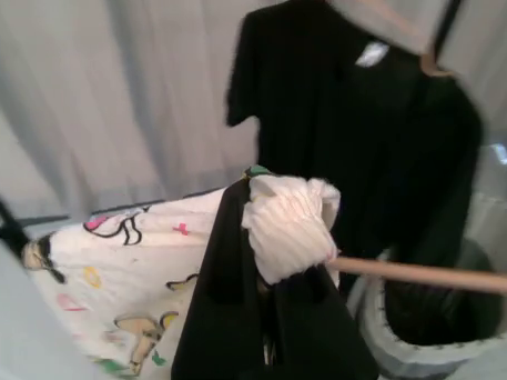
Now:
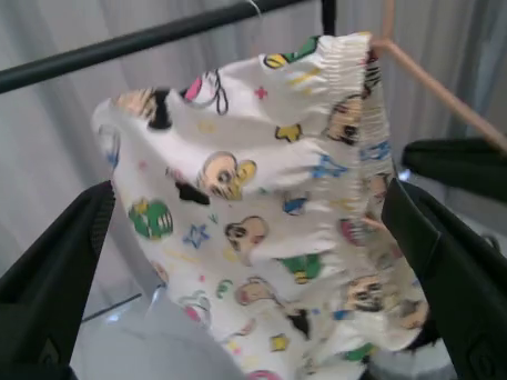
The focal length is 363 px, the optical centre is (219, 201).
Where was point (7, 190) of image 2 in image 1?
[54, 66]
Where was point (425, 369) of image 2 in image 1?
[422, 359]
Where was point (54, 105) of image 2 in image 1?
out of view
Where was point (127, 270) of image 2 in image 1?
[158, 174]
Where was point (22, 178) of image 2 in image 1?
[71, 57]
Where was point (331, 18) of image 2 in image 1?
out of view
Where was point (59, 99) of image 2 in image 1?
out of view
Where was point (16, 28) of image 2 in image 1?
out of view
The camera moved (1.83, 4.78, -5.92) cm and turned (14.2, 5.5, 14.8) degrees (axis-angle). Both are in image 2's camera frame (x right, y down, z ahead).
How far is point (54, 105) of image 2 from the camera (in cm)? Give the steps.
Same point in image 1: out of view, so can't triangulate
Depth ≈ 101.3 cm
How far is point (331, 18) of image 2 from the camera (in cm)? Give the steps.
Same point in image 1: out of view, so can't triangulate
Depth ≈ 58.4 cm
